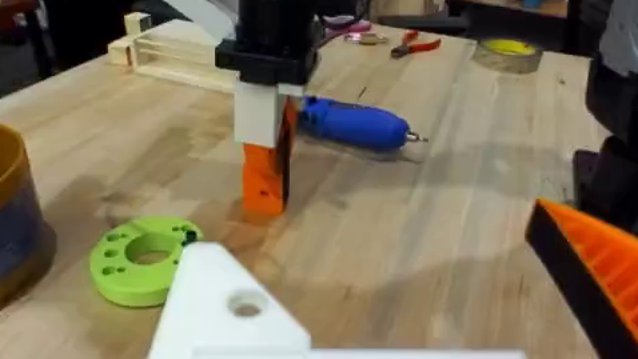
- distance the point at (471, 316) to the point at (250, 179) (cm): 21.3
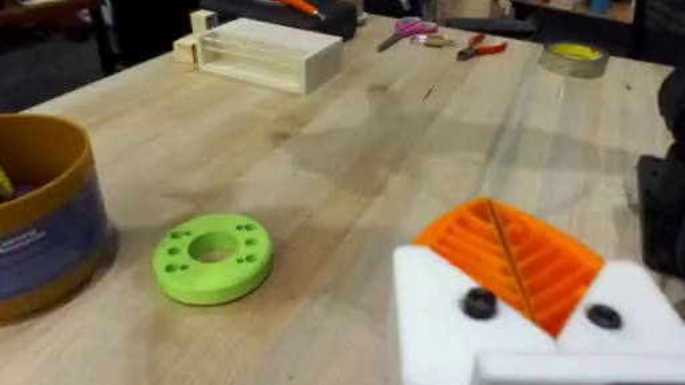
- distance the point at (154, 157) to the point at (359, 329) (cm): 31.2
